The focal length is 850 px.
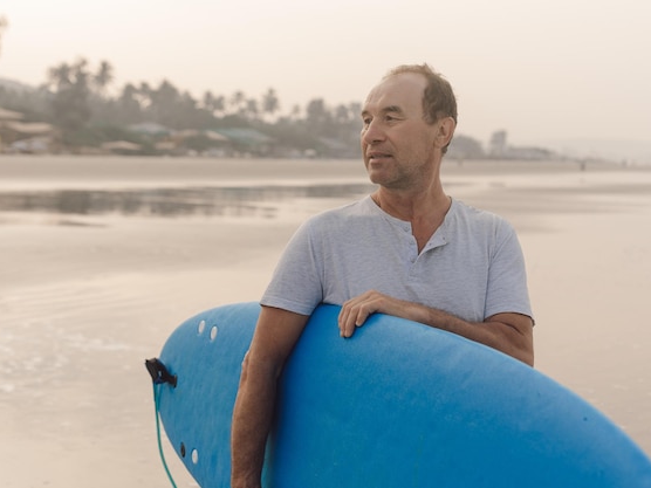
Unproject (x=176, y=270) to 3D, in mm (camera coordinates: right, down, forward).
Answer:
(-1466, 264, 8367)

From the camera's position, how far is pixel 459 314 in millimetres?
2154

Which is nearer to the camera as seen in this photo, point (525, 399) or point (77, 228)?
point (525, 399)

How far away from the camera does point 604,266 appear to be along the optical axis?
9531 mm

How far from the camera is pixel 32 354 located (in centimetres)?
495

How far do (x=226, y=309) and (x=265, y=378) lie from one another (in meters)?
0.65

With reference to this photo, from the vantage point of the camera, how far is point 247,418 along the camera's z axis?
2262 mm

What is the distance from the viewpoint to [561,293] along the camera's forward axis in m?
7.54

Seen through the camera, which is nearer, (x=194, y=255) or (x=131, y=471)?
(x=131, y=471)

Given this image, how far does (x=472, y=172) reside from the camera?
5694 cm

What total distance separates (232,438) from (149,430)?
154cm

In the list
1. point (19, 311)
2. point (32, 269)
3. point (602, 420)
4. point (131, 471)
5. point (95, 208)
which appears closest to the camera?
point (602, 420)

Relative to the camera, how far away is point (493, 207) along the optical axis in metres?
20.7

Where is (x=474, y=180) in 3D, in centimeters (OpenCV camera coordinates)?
(739, -313, 4219)

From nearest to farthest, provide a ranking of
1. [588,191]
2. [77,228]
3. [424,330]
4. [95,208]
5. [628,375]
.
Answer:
[424,330]
[628,375]
[77,228]
[95,208]
[588,191]

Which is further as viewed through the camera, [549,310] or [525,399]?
[549,310]

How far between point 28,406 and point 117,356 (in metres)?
0.98

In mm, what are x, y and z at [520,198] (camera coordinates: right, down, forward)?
(5893, -1381, 25750)

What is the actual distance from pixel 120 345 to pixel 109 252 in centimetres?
462

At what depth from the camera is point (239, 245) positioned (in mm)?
10594

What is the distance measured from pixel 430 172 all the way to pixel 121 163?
37.6 metres

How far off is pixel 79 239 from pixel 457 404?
9.59m

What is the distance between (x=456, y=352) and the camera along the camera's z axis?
1928 millimetres
